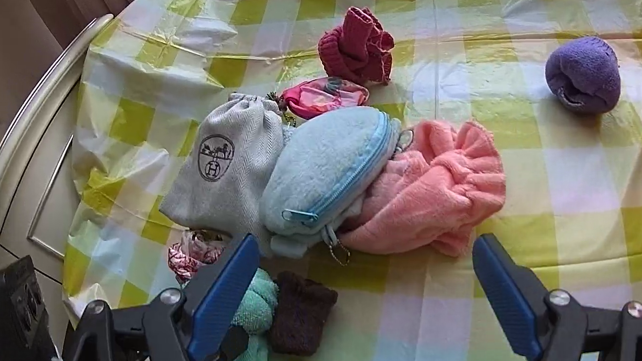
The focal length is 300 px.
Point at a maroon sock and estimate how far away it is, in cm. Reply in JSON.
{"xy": [359, 48], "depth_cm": 26.4}
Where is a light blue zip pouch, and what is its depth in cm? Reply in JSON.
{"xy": [322, 172], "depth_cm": 16.4}
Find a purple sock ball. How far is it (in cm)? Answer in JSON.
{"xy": [584, 74], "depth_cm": 18.1}
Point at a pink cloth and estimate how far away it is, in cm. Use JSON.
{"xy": [435, 201], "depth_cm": 15.1}
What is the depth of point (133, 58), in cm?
29.6
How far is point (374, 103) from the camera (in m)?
0.279
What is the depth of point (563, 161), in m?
0.191
